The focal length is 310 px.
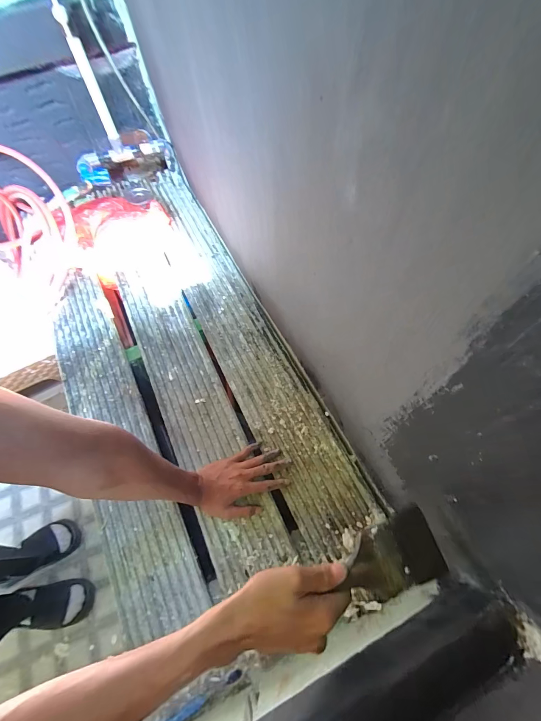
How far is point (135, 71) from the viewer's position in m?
0.747

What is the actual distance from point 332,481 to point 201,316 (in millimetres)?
461

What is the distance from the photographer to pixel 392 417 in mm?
356

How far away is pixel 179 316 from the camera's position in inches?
29.67

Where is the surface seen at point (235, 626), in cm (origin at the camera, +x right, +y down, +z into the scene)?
(-3.3, 25.5, 29.9)

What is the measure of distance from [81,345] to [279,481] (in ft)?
1.800

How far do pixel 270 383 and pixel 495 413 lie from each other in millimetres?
465

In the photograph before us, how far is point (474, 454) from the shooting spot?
0.824ft

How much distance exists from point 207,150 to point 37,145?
0.435 metres

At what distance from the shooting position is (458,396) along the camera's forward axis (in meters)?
0.240

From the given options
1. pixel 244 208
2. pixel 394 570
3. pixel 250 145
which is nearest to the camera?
pixel 394 570

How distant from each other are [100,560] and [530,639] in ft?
3.864

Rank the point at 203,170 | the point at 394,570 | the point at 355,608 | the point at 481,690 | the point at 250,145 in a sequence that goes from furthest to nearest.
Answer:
the point at 203,170
the point at 250,145
the point at 355,608
the point at 394,570
the point at 481,690

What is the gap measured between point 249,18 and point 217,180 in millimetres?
662

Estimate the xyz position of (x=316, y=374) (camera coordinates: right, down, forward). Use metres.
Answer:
(0.083, 0.026, 0.570)

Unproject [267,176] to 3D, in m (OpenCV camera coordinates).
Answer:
(-0.010, -0.592, 1.006)

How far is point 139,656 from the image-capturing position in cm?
29.5

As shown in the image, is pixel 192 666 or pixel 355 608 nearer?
pixel 192 666

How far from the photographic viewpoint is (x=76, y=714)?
265 mm

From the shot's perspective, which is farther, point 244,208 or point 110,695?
point 244,208

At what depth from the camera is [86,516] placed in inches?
42.78

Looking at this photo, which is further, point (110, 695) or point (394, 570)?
point (394, 570)

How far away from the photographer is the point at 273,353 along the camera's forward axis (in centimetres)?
67.5
